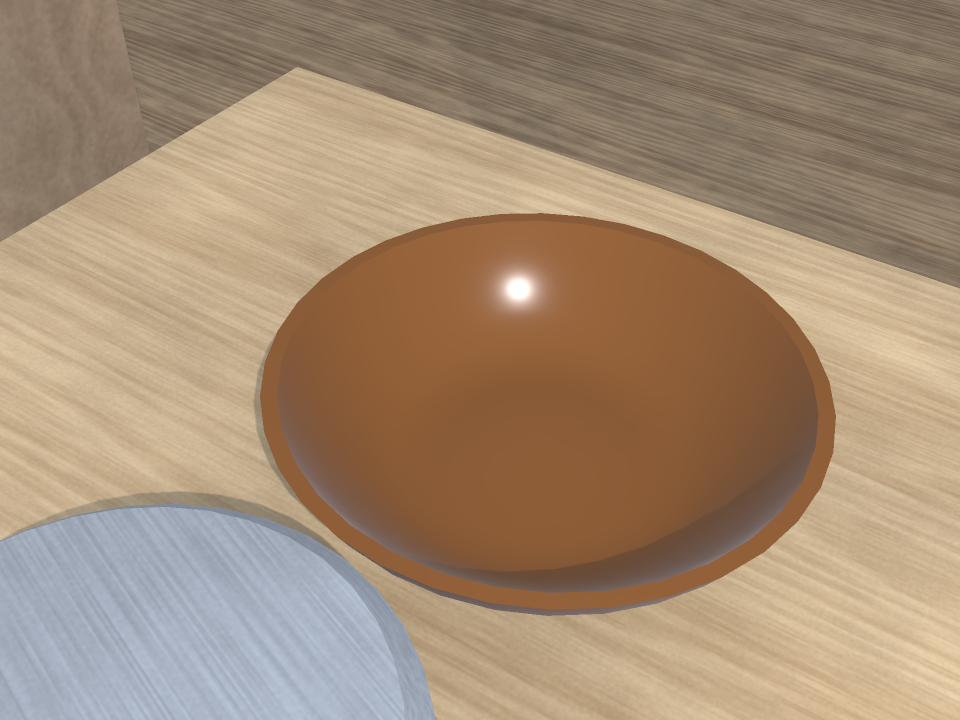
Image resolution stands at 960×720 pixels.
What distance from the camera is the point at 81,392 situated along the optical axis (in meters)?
0.227

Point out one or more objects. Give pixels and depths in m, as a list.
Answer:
- bowl (547, 413): 0.219 m

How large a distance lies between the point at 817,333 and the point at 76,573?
0.558 ft

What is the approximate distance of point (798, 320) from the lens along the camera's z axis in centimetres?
24.9

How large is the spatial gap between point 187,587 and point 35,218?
29.0cm

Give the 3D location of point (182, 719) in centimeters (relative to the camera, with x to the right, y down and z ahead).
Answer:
(-3.7, 4.5, 13.3)

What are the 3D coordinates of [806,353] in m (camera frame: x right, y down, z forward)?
(0.062, -0.001, 0.199)

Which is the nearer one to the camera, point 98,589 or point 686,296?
point 98,589

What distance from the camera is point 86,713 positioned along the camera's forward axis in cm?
13.3

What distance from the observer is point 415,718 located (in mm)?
135

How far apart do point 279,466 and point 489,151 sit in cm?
15.4

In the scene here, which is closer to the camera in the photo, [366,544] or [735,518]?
[366,544]

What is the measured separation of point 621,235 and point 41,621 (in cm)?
13.9

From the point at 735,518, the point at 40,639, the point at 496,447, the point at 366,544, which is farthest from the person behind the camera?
the point at 496,447

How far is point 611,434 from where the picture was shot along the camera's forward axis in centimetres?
21.5

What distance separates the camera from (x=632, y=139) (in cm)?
160.8

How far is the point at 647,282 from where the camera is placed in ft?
0.747

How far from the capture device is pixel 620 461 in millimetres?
209
